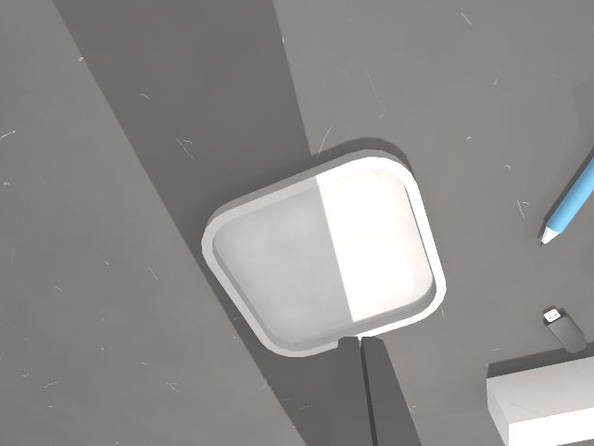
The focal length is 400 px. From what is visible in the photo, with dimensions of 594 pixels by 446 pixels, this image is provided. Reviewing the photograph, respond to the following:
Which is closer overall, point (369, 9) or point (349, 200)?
point (369, 9)

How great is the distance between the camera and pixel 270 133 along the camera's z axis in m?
0.198

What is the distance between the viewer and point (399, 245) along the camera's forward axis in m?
0.230

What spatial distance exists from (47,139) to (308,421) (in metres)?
0.268

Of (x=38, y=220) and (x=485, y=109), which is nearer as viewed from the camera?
(x=485, y=109)

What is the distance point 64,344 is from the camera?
26.9 centimetres

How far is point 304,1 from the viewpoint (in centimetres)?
16.9

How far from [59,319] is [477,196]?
0.265 meters

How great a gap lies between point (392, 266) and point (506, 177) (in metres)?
0.079

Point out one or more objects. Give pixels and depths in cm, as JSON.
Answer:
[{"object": "tray", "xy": [328, 254], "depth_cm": 23.2}, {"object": "block", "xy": [564, 403], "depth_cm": 26.6}, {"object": "plug", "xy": [564, 331], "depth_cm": 26.6}]

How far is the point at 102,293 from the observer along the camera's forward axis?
0.247 meters

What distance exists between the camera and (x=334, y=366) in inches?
11.28

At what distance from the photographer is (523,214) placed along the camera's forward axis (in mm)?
224

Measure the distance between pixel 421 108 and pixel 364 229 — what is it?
71mm

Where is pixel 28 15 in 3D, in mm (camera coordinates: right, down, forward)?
(-111, -86, 170)

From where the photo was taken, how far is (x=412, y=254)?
233 millimetres

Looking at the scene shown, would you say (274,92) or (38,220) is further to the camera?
(38,220)

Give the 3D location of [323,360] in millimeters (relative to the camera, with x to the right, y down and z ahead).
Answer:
(20, 98, 283)
